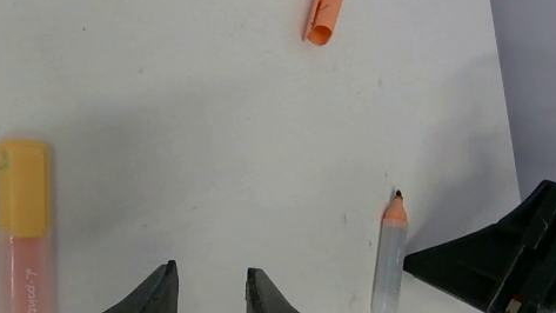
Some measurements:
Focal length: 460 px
Query: To get to the yellow cap at pixel (24, 160), must the orange cap at pixel (327, 6) move right or left in the picture?
A: left B: right
Result: A
Query: If the gripper picked up the orange cap at pixel (327, 6), would it bring it closer to the camera or farther from the camera to place it at the yellow cap at pixel (24, 160)?
A: farther B: closer
Result: B
Query: Which vertical direction in the frame gets the orange cap at pixel (327, 6) over to the yellow cap at pixel (24, 160)?
A: down B: up
Result: A
